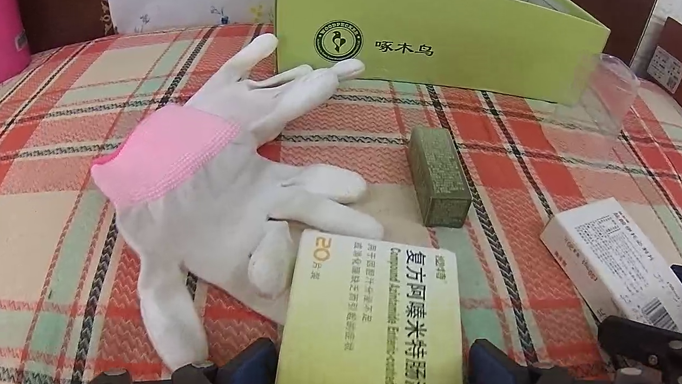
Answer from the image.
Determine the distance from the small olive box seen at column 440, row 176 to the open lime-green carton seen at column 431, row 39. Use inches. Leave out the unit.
5.6
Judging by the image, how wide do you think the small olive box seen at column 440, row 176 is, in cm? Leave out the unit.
3.0
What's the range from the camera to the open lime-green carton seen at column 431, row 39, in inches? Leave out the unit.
11.0
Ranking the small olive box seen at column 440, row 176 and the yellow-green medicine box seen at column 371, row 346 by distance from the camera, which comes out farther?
small olive box
